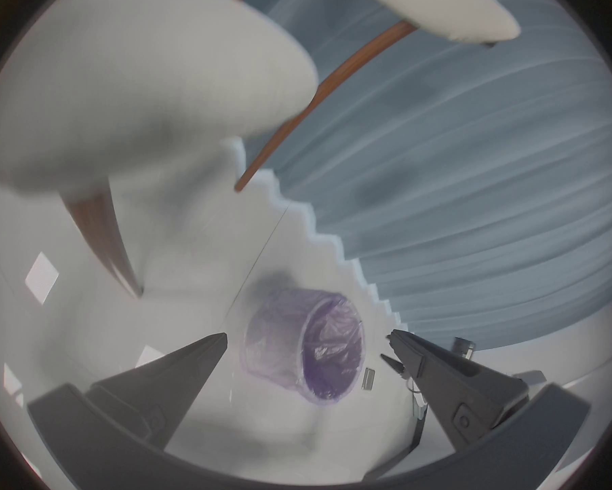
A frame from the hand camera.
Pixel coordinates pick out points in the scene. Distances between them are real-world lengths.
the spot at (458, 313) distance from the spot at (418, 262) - 24.2in
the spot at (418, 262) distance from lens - 28.0in
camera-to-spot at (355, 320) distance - 16.2in
